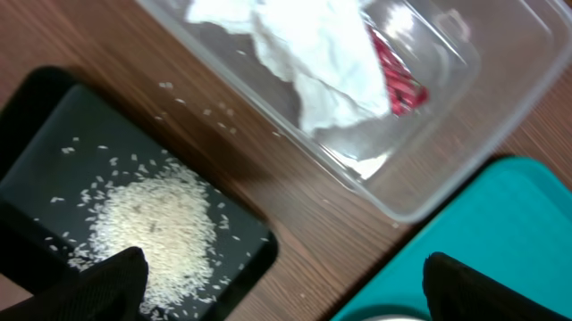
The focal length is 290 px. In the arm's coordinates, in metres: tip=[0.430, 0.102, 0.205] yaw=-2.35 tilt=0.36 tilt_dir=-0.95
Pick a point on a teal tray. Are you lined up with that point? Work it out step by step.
Teal tray: pixel (501, 228)
Spot straight below the gripper: (272, 173)
Gap right in the image ≈ 0.255 m
Gap up in the image ≈ -0.060 m
Image right, in the arm's axes = (cos(yaw), sin(yaw)) = (cos(-2.35), sin(-2.35)) = (-0.703, -0.711)
Image up, in the arm's axes = (-sin(yaw), cos(yaw)) = (0.711, -0.703)
Move = gap right × image right + gap up × image up = 0.255 × (-0.703, -0.711) + (-0.060) × (0.711, -0.703) = (-0.222, -0.139) m
Target = tip + move = (0.430, 0.102) + (-0.222, -0.139) = (0.208, -0.037) m
Distance to move = √((-0.222)² + (-0.139)²) = 0.262 m
Lined up (within 0.02 m)? 0.262 ≥ 0.02, so no
